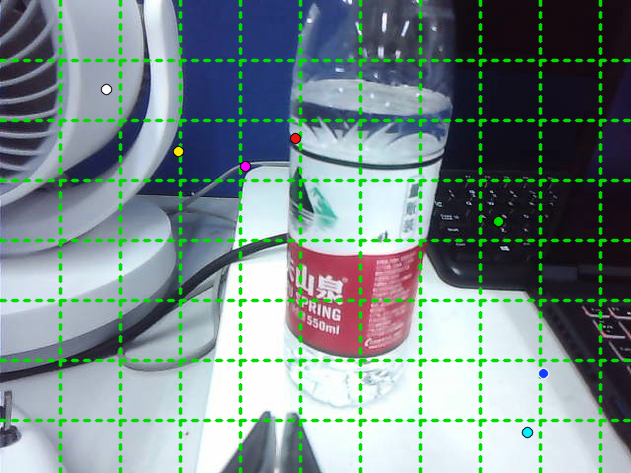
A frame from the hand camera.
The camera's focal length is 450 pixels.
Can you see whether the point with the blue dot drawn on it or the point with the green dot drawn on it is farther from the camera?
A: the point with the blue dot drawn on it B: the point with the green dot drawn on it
B
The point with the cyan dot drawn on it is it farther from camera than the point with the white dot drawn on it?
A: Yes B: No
B
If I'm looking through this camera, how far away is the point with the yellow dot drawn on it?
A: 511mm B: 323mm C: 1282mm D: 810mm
A
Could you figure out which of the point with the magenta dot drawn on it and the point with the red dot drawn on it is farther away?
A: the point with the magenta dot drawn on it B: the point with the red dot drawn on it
A
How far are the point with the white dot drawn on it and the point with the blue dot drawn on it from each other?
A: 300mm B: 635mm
A
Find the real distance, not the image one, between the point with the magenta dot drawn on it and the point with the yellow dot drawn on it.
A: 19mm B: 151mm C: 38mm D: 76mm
D
